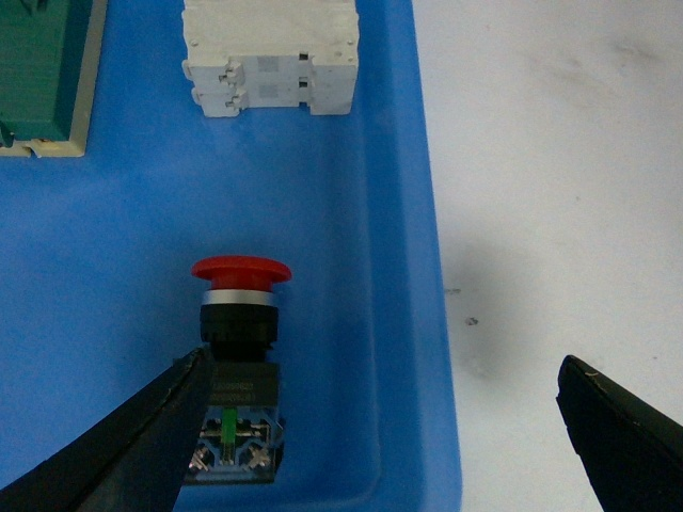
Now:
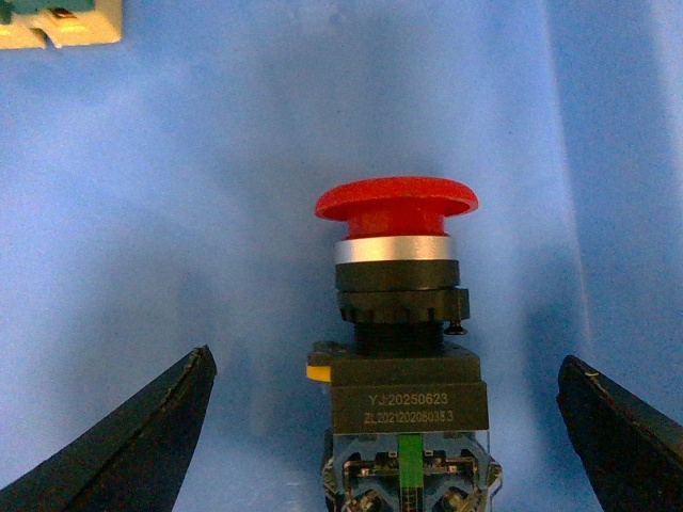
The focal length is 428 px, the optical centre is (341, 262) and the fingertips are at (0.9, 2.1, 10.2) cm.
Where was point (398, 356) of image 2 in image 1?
[230, 361]
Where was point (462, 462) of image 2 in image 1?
[260, 427]
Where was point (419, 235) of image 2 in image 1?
[252, 290]
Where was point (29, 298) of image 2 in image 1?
out of view
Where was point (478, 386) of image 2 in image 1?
[272, 379]
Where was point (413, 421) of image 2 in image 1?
[231, 400]
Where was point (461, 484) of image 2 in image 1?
[259, 441]
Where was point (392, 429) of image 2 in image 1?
[218, 404]
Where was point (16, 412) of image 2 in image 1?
out of view
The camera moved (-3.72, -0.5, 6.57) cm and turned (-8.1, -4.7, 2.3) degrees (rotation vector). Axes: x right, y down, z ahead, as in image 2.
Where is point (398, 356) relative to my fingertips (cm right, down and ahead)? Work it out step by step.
In image 1: (230, 361)
Lens distortion: small
Without the rotation = (230, 361) rotated by (8.1, 4.7, -2.3) degrees = (272, 301)
Parallax in x = 272 - 398 = -126 px
Pixels from centre = 272 - 341 = -69 px
Depth = (focal length × move right - pixels from centre × move ahead) / parallax = (428 × (-3.72) - (-69) × 6.57) / (-126) = (-1592.16 - (-453.33)) / (-126) = -1138.83 / (-126) = 9.0 cm
Right of the camera = (x - centre x) × depth / focal length = (398 - 341) × 9.0 / 428 = 1.2 cm
Down from the camera = (y - centre y) × depth / focal length = (356 - 262) × 9.0 / 428 = 2.0 cm
Offset = (right, down, depth) - fingertips = (1.2, 2.0, 9.0) - (0.9, 2.1, 10.2) = (0.3, -0.1, -1.2) cm
Would the fingertips close on that exact spot? yes
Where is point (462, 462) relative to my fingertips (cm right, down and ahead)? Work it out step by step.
In image 1: (260, 427)
Lens distortion: small
Without the rotation = (260, 427) rotated by (8.1, 4.7, -2.3) degrees = (304, 361)
Parallax in x = 304 - 462 = -158 px
Pixels from centre = 304 - 341 = -37 px
Depth = (focal length × move right - pixels from centre × move ahead) / parallax = (428 × (-3.72) - (-37) × 6.57) / (-158) = (-1592.16 - (-243.09)) / (-158) = -1349.07 / (-158) = 8.5 cm
Right of the camera = (x - centre x) × depth / focal length = (462 - 341) × 8.5 / 428 = 2.4 cm
Down from the camera = (y - centre y) × depth / focal length = (462 - 262) × 8.5 / 428 = 4.0 cm
Offset = (right, down, depth) - fingertips = (2.4, 4.0, 8.5) - (0.9, 2.1, 10.2) = (1.5, 1.9, -1.7) cm
Would the fingertips close on that exact spot? yes
